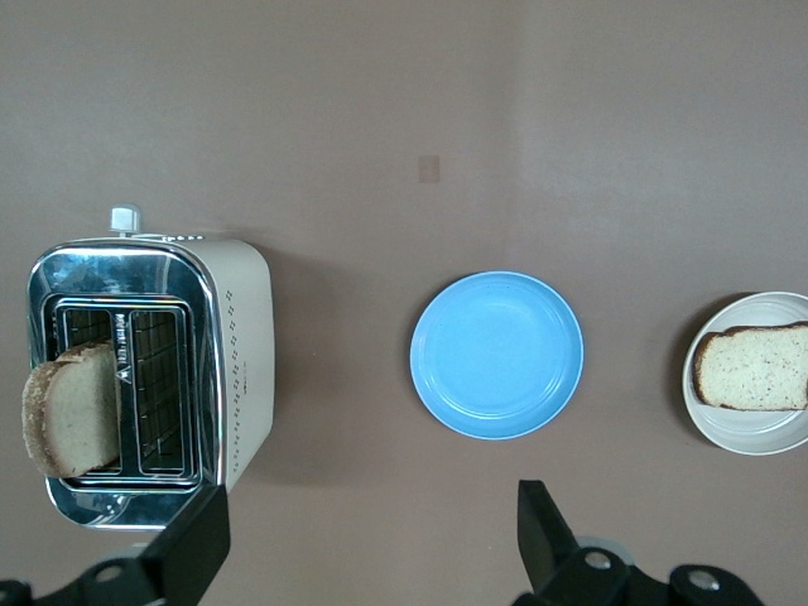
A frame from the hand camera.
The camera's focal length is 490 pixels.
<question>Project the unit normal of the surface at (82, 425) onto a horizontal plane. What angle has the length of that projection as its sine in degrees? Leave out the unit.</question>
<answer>74</answer>
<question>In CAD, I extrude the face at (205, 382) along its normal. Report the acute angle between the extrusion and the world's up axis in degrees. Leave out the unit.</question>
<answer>7</answer>
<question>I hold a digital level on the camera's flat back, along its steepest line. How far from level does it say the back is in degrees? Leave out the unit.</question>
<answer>8</answer>
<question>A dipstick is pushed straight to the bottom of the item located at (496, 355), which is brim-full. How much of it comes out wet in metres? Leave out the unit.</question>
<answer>0.014</answer>
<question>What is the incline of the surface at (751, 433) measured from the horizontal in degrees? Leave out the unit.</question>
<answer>19</answer>
